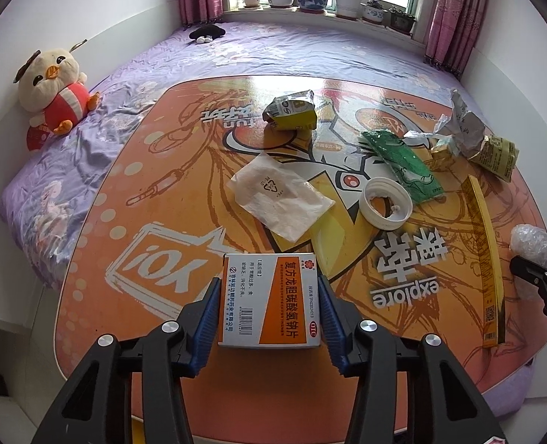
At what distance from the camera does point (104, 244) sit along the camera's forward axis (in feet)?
0.46

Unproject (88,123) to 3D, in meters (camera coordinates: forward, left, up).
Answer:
(0.635, 0.750, 0.409)

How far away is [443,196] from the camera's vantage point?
163 millimetres

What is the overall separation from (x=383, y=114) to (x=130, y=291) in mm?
301

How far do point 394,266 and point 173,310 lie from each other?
0.464 feet

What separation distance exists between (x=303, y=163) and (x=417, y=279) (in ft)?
0.40

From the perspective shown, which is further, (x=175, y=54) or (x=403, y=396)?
(x=175, y=54)

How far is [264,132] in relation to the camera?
0.20 m

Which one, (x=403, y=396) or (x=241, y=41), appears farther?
(x=241, y=41)

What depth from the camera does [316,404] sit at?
91 mm

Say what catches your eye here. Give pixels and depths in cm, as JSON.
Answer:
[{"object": "medicine box", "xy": [272, 300], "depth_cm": 10.5}]

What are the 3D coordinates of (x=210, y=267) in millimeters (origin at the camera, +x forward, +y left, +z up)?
(133, 39, -28)

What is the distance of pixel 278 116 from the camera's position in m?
0.17

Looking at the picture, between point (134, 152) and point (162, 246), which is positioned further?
point (134, 152)

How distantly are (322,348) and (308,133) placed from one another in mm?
177

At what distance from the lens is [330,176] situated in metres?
0.17

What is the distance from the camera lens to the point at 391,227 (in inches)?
5.61

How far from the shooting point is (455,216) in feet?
0.50
